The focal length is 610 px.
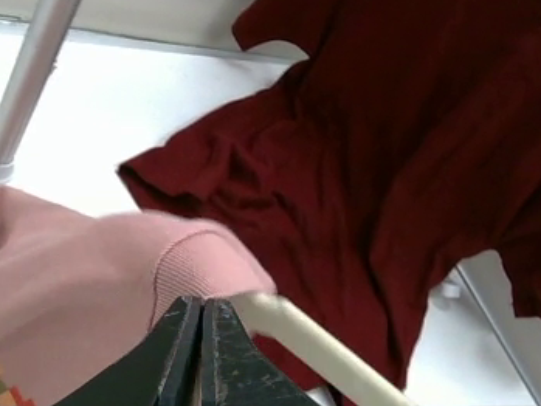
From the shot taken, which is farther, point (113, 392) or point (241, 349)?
point (241, 349)

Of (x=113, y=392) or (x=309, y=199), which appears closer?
(x=113, y=392)

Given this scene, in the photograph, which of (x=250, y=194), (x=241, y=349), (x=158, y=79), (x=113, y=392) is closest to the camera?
(x=113, y=392)

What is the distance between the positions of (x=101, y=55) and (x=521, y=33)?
1.415 ft

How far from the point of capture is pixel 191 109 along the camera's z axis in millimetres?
697

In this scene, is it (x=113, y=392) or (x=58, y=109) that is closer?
(x=113, y=392)

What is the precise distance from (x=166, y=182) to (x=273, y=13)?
0.278 m

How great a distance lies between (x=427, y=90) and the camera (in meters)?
0.669

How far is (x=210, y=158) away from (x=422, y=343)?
31.1 cm

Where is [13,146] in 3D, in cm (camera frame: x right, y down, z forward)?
(-19.6, -4.3, 45.0)

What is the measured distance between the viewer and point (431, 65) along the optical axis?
2.163 feet

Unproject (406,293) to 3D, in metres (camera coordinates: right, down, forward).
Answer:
(0.150, 0.101, 0.678)

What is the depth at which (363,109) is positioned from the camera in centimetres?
72.1

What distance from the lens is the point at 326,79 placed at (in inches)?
29.43

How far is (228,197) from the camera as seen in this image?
2.057 feet

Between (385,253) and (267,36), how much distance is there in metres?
0.303

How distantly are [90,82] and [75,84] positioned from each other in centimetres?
1.9

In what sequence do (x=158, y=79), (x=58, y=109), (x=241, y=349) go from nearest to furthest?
(x=241, y=349), (x=58, y=109), (x=158, y=79)

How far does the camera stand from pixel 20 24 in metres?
0.629

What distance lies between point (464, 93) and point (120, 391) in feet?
2.045

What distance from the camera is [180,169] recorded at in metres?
0.603

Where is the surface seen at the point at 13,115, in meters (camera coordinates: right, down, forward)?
(-0.185, -0.063, 0.426)

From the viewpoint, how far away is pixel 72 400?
0.081m
